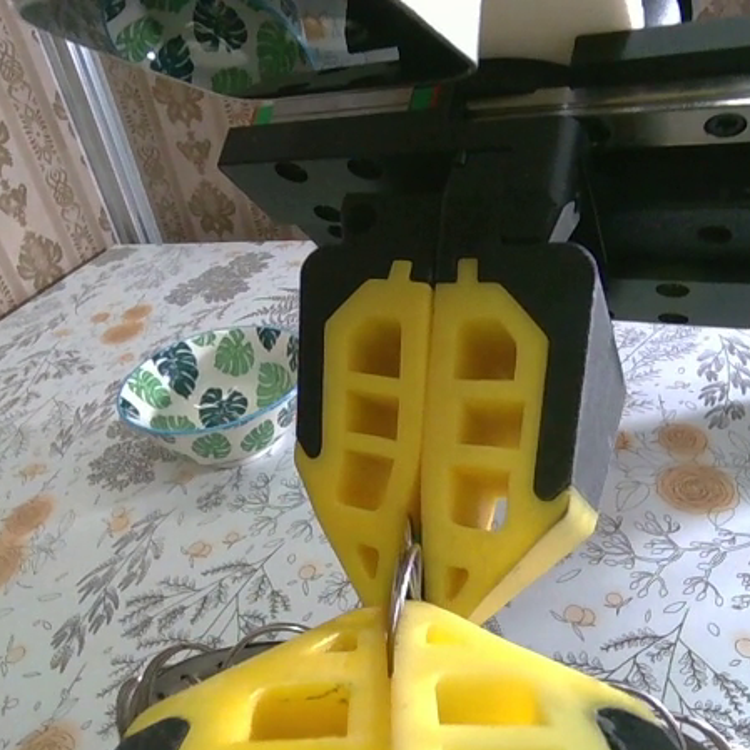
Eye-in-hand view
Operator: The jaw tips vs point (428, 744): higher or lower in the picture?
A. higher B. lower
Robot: A. higher
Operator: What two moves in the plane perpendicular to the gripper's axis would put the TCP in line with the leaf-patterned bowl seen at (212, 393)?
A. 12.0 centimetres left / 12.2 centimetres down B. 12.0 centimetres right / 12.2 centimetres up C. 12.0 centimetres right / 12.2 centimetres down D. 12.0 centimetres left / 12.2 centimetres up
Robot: A. 12.0 centimetres left / 12.2 centimetres down
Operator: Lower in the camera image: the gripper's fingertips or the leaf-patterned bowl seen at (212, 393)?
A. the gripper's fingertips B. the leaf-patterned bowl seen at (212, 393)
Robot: A. the gripper's fingertips
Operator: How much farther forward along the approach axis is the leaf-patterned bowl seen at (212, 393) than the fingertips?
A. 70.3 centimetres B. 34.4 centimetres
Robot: B. 34.4 centimetres
